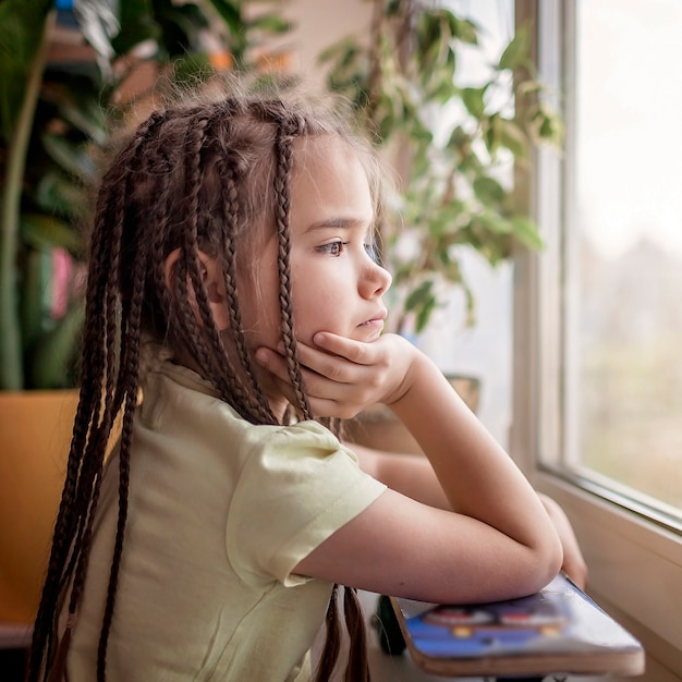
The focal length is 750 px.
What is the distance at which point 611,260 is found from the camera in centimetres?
113

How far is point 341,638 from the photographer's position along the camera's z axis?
2.50 feet

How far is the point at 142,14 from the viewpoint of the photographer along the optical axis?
1360mm

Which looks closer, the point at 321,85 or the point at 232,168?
the point at 232,168

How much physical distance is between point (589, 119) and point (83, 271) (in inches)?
31.0

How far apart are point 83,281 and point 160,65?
2.55ft

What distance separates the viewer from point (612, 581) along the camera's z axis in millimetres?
930

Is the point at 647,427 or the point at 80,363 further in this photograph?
the point at 647,427

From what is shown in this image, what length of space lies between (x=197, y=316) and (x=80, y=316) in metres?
0.63

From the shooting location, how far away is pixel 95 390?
73 cm

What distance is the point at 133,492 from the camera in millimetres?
677

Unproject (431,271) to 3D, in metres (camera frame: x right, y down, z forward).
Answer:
(0.17, -0.13, 1.43)

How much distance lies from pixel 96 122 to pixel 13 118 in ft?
0.55

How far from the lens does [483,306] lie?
1622 mm

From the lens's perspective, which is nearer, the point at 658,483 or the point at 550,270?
the point at 658,483

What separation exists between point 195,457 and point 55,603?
0.24 metres

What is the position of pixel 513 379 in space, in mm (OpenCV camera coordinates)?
(303, 68, 1314)

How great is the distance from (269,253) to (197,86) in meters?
0.35

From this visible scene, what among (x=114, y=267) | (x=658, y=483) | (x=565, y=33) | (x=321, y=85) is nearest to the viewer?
(x=114, y=267)

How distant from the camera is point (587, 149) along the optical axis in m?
1.16

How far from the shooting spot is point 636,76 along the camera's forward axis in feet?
3.39

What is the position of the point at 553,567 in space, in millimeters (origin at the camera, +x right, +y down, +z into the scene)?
(185, 196, 650)

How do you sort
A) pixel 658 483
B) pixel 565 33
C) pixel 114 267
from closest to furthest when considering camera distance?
pixel 114 267, pixel 658 483, pixel 565 33
